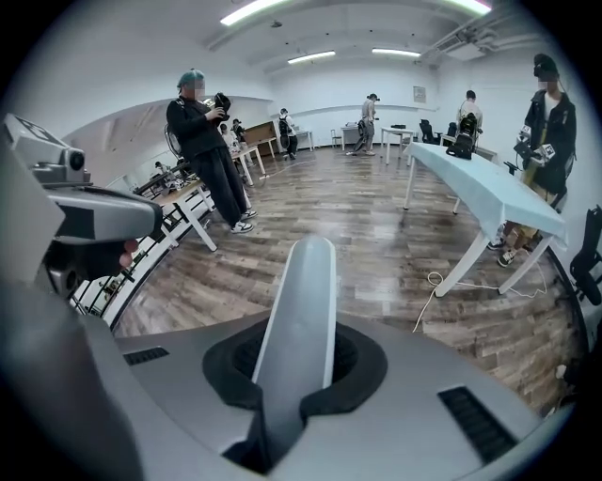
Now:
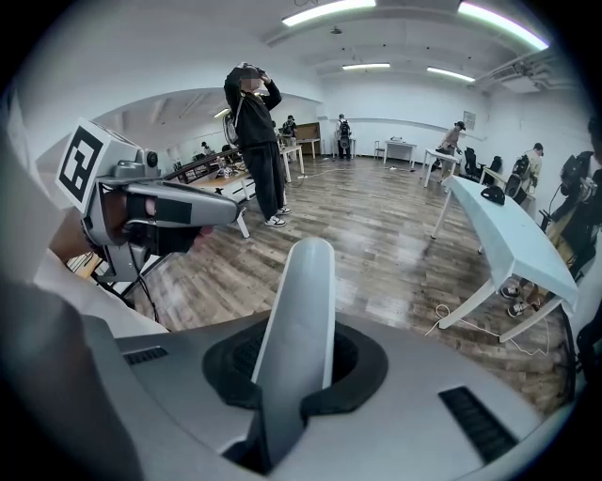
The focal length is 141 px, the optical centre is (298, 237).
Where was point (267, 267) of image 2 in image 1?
[240, 277]
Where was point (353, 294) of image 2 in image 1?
[337, 284]
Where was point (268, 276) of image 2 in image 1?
[243, 287]
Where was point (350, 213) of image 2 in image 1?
[317, 203]
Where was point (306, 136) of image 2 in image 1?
[261, 137]
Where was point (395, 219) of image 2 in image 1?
[364, 199]
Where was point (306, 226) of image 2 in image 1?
[274, 225]
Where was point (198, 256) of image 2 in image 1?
[168, 282]
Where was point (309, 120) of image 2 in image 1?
[263, 121]
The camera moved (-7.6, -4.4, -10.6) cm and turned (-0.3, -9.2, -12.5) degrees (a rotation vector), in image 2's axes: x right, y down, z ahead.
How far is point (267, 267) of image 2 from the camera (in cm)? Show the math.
Match in image 1: (240, 277)
Lens distortion: small
Without the rotation = (240, 277) rotated by (0.3, 9.2, 12.5) degrees = (258, 264)
Shift in x = 258 − 267 = -9 px, too small to triangulate
Depth by eye ≈ 136.8 cm
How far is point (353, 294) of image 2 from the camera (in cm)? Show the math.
Match in image 1: (337, 284)
Lens distortion: small
Without the rotation = (337, 284) rotated by (0.3, 9.2, 12.5) degrees = (350, 296)
Shift in x = 350 − 353 = -3 px, too small to triangulate
Depth by eye ≈ 103.9 cm
